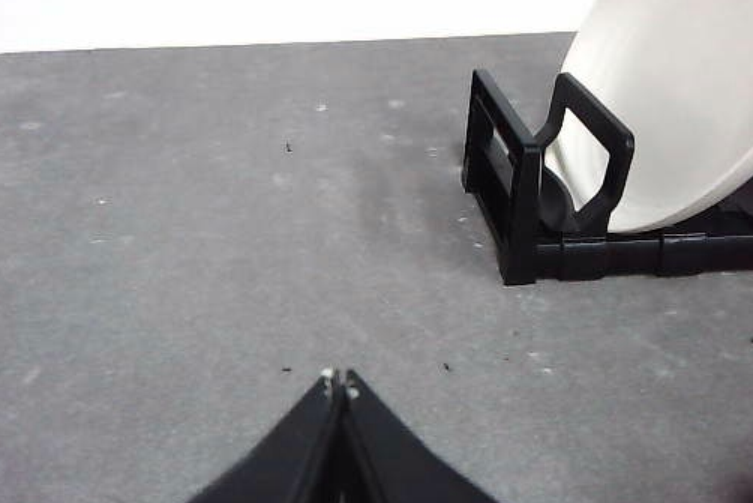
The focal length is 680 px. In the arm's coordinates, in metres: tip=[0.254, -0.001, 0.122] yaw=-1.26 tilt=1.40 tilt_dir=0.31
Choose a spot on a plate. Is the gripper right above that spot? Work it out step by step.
Plate: pixel (698, 89)
Spot straight below the gripper: below the picture
Gap right in the picture ≈ 0.192 m
Gap up in the picture ≈ 0.260 m
Picture right, in the arm's axes = (cos(yaw), sin(yaw)) = (cos(-1.26), sin(-1.26)) = (0.306, -0.952)
Picture up, in the arm's axes = (-sin(yaw), cos(yaw)) = (0.952, 0.306)
Move = gap right * picture right + gap up * picture up = 0.192 * (0.306, -0.952) + 0.260 * (0.952, 0.306) = (0.306, -0.103) m
Goal = tip + move = (0.254, -0.001) + (0.306, -0.103) = (0.560, -0.104) m
Length of the move = sqrt(0.306^2 + (-0.103)^2) = 0.323 m
Lined up (within 0.02 m)? 0.323 >= 0.02, so no
